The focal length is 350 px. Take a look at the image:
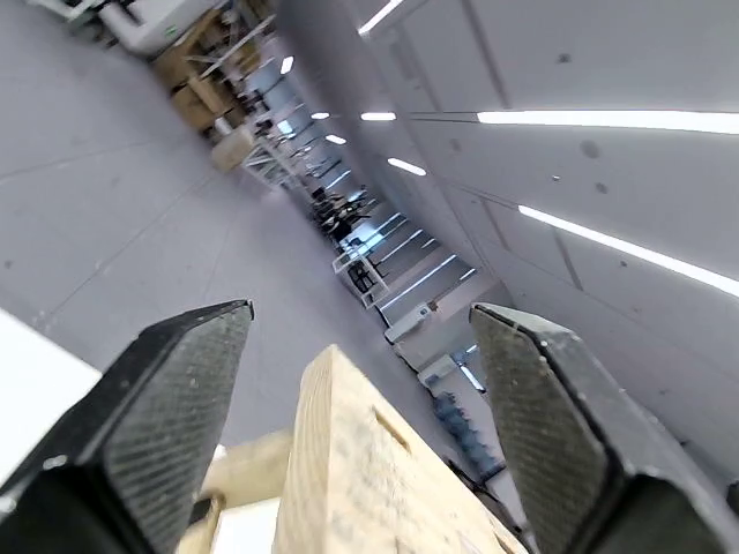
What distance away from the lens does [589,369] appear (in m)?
0.06

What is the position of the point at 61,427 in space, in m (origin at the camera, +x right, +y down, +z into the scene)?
(-0.044, 0.019, 0.050)

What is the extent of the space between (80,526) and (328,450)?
0.07 meters

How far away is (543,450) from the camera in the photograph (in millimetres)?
64

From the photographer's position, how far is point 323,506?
89 mm

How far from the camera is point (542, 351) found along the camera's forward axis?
0.07 m

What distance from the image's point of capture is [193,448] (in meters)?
0.07

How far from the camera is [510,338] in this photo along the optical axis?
0.248ft

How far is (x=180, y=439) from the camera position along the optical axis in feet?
0.22

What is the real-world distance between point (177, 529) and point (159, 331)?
0.04 m

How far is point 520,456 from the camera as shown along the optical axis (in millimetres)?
73

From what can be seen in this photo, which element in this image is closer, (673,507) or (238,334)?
(673,507)

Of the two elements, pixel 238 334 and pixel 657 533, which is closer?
pixel 657 533

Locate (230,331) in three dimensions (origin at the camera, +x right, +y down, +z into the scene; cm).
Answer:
(-3.5, 0.9, 8.9)

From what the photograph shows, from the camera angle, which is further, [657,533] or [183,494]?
[183,494]

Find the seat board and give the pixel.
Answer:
[358,485]

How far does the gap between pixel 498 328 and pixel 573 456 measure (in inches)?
1.25
